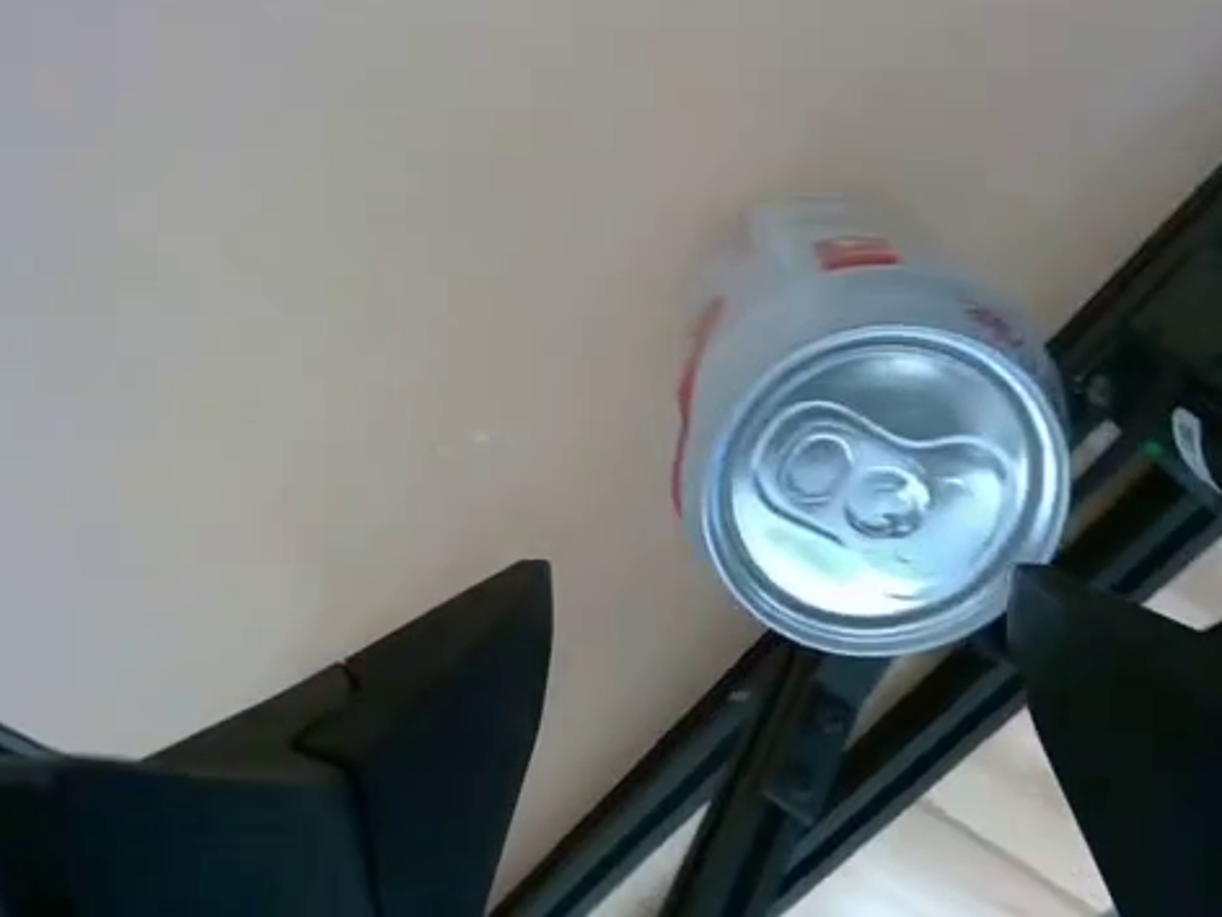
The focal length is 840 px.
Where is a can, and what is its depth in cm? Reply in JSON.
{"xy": [871, 459], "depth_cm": 12.0}
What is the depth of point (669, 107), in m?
0.213
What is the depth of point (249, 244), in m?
0.229
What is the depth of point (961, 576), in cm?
12.5
